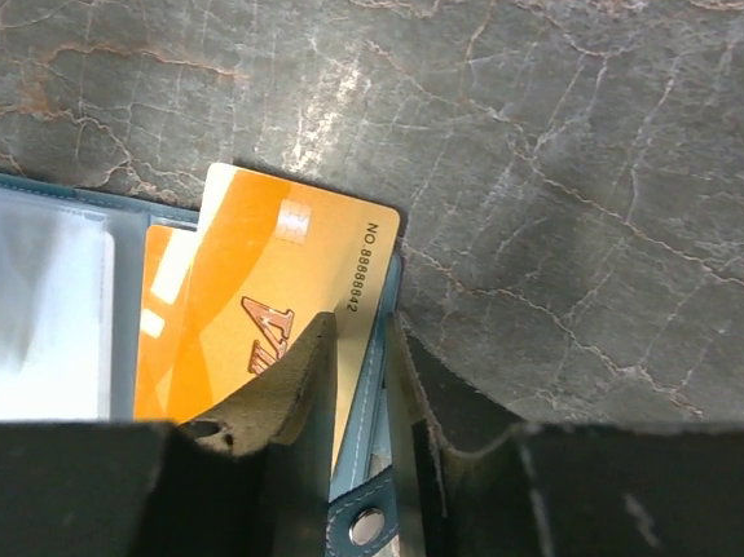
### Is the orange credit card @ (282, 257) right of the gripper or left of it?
I'd say left.

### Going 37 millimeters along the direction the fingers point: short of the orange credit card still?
no

